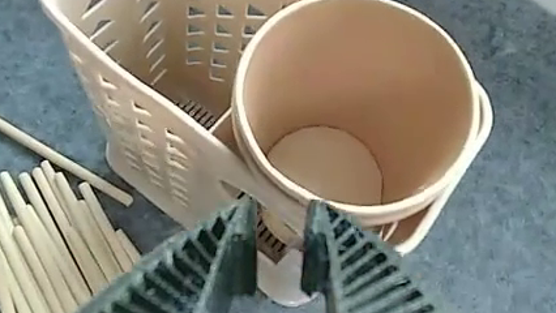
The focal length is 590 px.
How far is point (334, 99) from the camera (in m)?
0.24
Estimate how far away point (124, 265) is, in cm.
30.1
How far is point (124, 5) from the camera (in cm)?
24.7
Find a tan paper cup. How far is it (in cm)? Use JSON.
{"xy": [354, 106], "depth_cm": 24.5}
